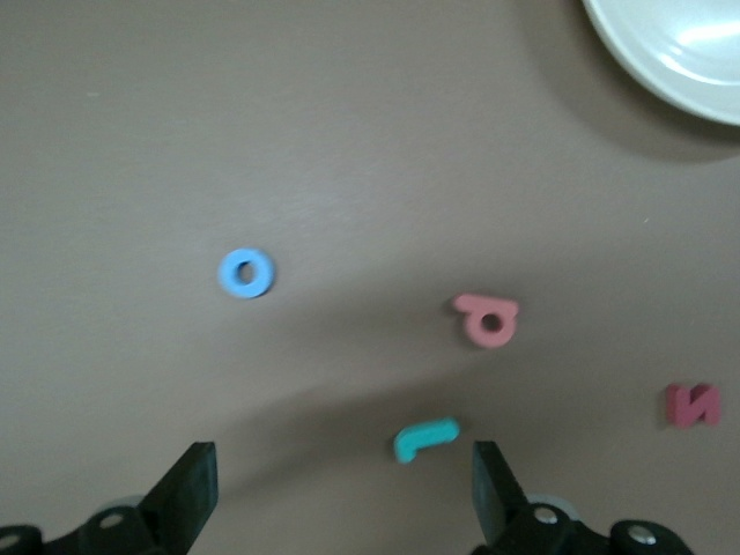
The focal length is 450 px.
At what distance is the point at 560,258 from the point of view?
0.789ft

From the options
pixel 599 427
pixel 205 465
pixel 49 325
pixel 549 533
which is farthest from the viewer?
pixel 599 427

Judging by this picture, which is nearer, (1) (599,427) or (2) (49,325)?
(2) (49,325)

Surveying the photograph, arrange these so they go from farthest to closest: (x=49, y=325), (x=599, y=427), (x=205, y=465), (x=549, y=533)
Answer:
1. (x=599, y=427)
2. (x=49, y=325)
3. (x=205, y=465)
4. (x=549, y=533)

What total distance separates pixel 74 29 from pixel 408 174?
0.591 ft

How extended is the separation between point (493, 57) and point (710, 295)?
177 mm

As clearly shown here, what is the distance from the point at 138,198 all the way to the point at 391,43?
0.497 feet

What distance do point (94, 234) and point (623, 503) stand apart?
31.8 cm

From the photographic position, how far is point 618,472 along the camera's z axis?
0.247 m

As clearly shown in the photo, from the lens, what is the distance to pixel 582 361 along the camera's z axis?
0.244m

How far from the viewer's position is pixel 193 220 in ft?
0.745

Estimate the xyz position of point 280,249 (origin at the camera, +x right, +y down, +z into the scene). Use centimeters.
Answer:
(-4.8, -1.7, 23.1)

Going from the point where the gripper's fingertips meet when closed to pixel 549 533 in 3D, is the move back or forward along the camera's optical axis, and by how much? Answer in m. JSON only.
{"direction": "back", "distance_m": 0.066}

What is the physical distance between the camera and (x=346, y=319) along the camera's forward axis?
0.234 m

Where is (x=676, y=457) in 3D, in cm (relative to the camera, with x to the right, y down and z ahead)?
(17.0, 9.8, 24.9)

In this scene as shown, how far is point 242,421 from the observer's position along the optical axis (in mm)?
233

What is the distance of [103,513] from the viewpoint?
0.104 m

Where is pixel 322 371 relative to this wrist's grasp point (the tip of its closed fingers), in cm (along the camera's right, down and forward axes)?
(-1.7, -1.5, 7.0)

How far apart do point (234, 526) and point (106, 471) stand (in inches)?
2.82

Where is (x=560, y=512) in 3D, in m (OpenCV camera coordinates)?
(0.044, 0.054, 0.105)

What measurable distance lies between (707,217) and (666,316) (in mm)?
58

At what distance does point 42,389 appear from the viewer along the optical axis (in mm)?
226

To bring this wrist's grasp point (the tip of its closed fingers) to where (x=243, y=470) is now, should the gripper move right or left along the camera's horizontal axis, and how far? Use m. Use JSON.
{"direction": "left", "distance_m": 0.058}

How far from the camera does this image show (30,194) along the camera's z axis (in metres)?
0.222

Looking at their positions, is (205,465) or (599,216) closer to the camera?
(205,465)

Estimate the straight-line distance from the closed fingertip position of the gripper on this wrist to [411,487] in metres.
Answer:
0.095

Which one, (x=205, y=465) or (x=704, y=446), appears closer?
(x=205, y=465)
